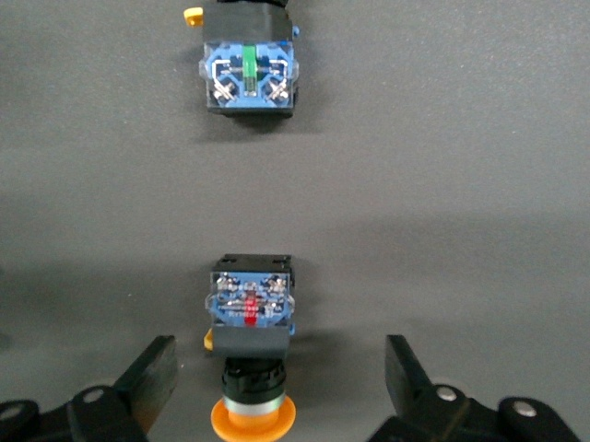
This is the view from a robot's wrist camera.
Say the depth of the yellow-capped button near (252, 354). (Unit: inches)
6.0
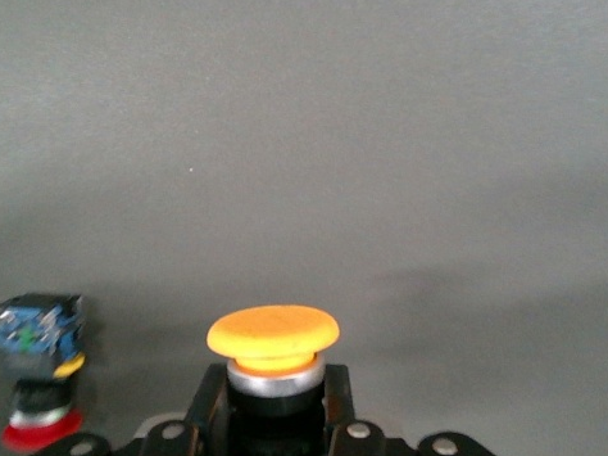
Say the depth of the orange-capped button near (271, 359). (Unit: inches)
5.5
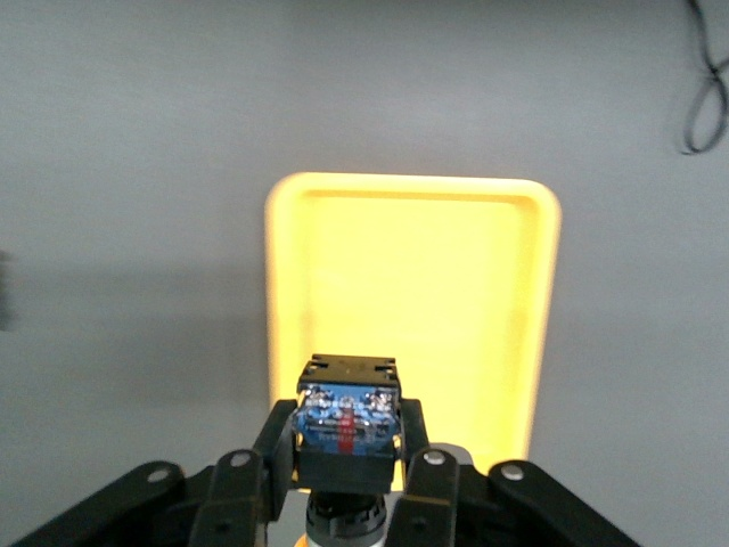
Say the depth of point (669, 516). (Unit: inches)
21.8
